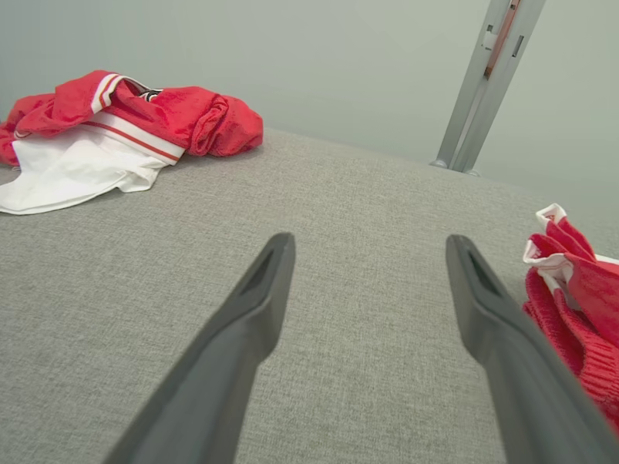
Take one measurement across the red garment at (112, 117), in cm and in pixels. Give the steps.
Real size ≈ 21.9 cm
Edges: (6, 118), (259, 116)
Apparent size = √((259 − 6)² + (118 − 116)²) = 253 px
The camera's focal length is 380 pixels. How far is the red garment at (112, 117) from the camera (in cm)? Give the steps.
Depth = focal length × real size / apparent size = 380 × 21.9 / 253 = 32.9 cm
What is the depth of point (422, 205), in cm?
36.3
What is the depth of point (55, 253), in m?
0.24
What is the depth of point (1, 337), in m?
0.19
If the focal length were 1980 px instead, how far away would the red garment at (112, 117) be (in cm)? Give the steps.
Depth = focal length × real size / apparent size = 1980 × 21.9 / 253 = 171.4 cm
